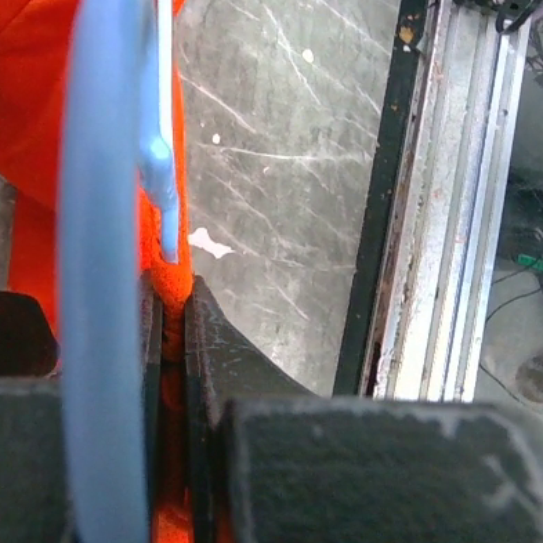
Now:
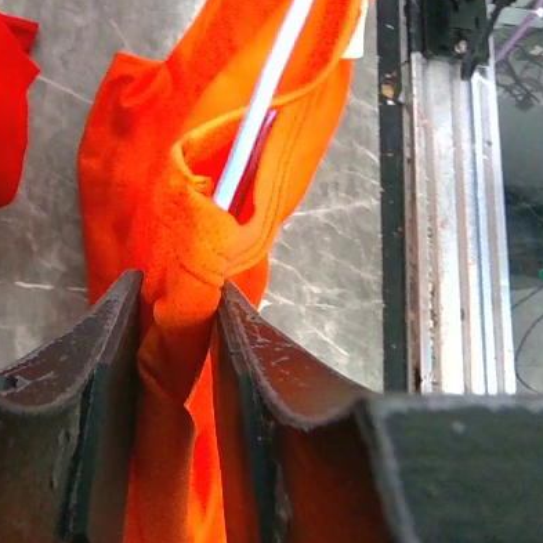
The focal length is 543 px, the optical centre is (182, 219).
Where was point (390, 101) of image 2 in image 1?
[406, 47]
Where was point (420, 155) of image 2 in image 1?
[428, 113]
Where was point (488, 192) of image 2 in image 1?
[492, 167]
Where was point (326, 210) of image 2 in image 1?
[313, 158]
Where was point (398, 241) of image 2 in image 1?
[385, 204]
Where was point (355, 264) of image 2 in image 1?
[333, 223]
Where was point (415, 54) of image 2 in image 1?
out of view
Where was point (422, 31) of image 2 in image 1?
out of view
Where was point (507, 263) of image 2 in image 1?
[496, 246]
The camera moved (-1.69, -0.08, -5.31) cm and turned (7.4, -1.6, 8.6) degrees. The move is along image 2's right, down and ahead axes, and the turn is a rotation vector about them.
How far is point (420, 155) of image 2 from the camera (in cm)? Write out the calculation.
Match in image 1: (428, 113)
Lens distortion: small
With the camera's turn undone = (428, 113) rotated by (-7.4, 1.6, -8.6) degrees = (428, 147)
Parallax in x = 428 - 420 = 8 px, too small to triangulate
Depth by eye: about 52.1 cm
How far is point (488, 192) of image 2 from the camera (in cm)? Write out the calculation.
Match in image 1: (492, 167)
Lens distortion: small
With the camera's turn undone = (492, 167) rotated by (-7.4, 1.6, -8.6) degrees = (503, 190)
Parallax in x = 503 - 488 = 15 px
Pixels from centre = 503 - 182 = 321 px
Depth = (focal length * move right - pixels from centre * move ahead) / parallax = (543 * (-1.69) - 321 * (-5.31)) / 15 = (-917.67 - (-1704.51)) / 15 = 786.84 / 15 = 52.5 cm
